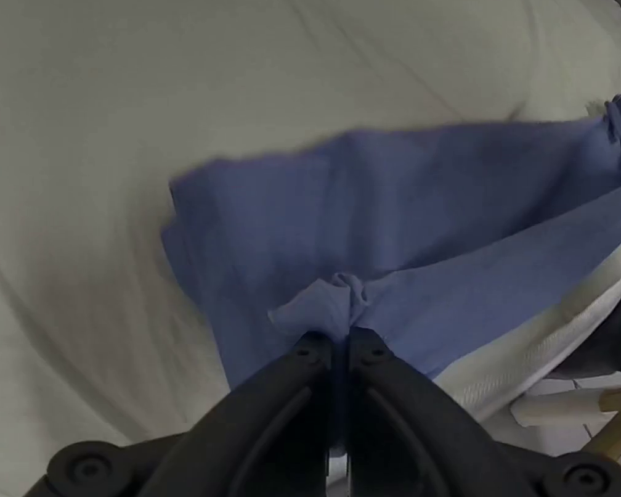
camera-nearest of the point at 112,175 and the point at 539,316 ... The point at 112,175.
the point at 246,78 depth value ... 0.244 meters.
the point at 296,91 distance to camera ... 0.247 meters.
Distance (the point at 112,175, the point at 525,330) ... 0.304 meters.
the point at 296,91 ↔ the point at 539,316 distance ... 0.258 meters.
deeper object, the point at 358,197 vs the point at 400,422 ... The point at 358,197.
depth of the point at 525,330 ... 0.225 meters.
